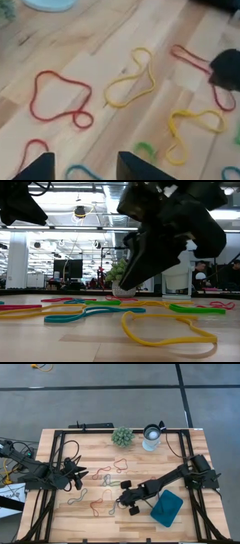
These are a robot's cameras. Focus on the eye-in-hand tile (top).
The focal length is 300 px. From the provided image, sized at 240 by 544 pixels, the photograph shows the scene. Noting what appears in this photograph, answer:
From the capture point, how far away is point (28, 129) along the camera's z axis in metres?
0.33

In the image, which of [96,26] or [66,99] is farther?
[96,26]

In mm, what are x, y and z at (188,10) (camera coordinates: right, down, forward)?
(129, -155, 637)

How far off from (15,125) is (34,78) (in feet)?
0.28

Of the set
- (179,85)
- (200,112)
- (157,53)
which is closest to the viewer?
(200,112)

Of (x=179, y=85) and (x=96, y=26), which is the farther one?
(x=96, y=26)

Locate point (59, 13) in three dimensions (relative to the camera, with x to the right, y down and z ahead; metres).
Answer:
(-0.107, -0.134, 0.522)

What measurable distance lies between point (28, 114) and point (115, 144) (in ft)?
0.36

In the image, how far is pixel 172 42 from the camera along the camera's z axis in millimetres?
541

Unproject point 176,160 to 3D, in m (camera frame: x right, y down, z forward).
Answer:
(0.064, 0.083, 0.361)

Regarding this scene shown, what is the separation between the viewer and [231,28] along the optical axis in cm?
62.3

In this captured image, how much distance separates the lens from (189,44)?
0.55 metres

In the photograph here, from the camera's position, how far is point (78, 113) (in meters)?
0.37

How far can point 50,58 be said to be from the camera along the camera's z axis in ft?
1.42

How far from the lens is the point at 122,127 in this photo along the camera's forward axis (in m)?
0.37

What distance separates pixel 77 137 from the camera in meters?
0.34

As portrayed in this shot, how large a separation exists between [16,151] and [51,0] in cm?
31.4

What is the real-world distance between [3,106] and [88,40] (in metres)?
0.19

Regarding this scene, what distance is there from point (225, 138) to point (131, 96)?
131 mm

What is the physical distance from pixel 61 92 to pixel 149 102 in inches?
4.70

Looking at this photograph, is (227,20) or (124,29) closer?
(124,29)

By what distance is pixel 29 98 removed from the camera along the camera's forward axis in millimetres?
366

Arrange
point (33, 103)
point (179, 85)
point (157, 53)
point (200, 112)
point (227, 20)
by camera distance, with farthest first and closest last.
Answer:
point (227, 20) → point (157, 53) → point (179, 85) → point (200, 112) → point (33, 103)
